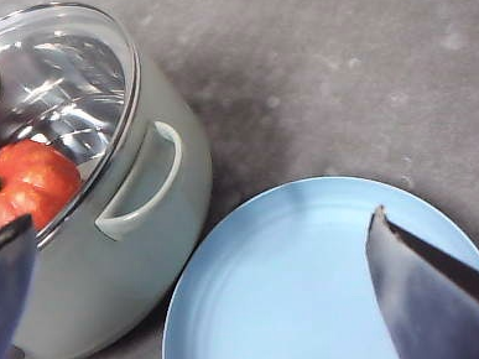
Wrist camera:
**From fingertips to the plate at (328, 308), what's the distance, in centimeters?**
Looks like 24.7 cm.

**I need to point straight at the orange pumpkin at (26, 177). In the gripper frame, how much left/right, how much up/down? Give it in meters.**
Move the gripper 0.120 m left and 0.102 m down.

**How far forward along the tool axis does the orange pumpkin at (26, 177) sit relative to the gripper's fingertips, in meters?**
Around 0.226 m forward.

